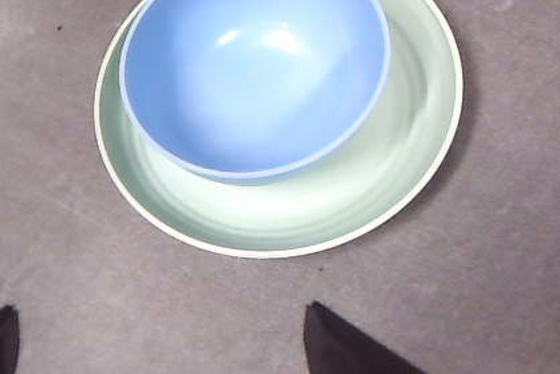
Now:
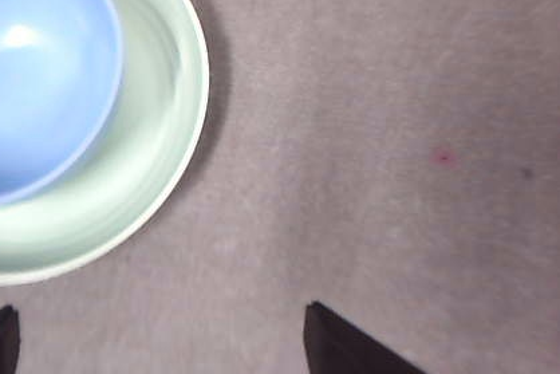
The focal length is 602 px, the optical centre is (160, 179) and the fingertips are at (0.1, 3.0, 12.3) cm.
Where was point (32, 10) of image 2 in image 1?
[301, 17]
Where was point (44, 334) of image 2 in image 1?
[223, 310]
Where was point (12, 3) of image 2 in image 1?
[284, 7]
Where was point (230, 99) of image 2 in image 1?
[466, 150]
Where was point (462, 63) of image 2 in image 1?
out of view
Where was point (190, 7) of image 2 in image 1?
[455, 49]
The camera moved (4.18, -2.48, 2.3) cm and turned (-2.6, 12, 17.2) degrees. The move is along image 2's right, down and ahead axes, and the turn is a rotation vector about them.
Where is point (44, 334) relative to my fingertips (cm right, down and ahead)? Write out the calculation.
Same point in image 1: (223, 310)
Lens distortion: small
Corrected for the turn = (223, 310) rotated by (2.6, -12, -17.2) degrees = (130, 276)
Parallax in x = 130 - 44 = 86 px
Pixels from centre = 130 - 160 = -30 px
Depth = (focal length × move right - pixels from centre × move ahead) / parallax = (602 × 4.18 - (-30) × 2.3) / 86 = (2516.36 - (-69)) / 86 = 2585.36 / 86 = 30.1 cm
Right of the camera = (x - centre x) × depth / focal length = (44 - 160) × 30.1 / 602 = -5.8 cm
Down from the camera = (y - centre y) × depth / focal length = (334 - 179) × 30.1 / 602 = 7.8 cm
Offset = (right, down, depth) - fingertips = (-5.8, 7.8, 30.1) - (0.1, 3.0, 12.3) = (-5.9, 4.8, 17.8) cm
Is that point where the fingertips would close? no
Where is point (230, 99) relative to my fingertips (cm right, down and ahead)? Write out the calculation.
Same point in image 1: (466, 150)
Lens distortion: small
Corrected for the turn = (466, 150) rotated by (2.6, -12, -17.2) degrees = (300, 61)
Parallax in x = 300 - 230 = 70 px
Pixels from centre = 300 - 160 = 140 px
Depth = (focal length × move right - pixels from centre × move ahead) / parallax = (602 × 4.18 - 140 × 2.3) / 70 = (2516.36 - 322) / 70 = 2194.36 / 70 = 31.3 cm
Right of the camera = (x - centre x) × depth / focal length = (230 - 160) × 31.3 / 602 = 3.6 cm
Down from the camera = (y - centre y) × depth / focal length = (99 - 179) × 31.3 / 602 = -4.2 cm
Offset = (right, down, depth) - fingertips = (3.6, -4.2, 31.3) - (0.1, 3.0, 12.3) = (3.5, -7.2, 19.0) cm
Is that point where the fingertips would close? no
